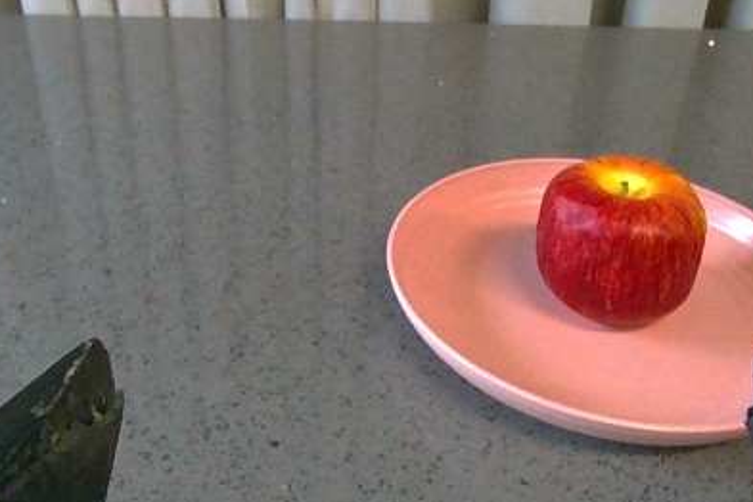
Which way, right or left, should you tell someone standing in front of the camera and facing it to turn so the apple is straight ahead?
left

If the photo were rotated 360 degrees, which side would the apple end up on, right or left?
right

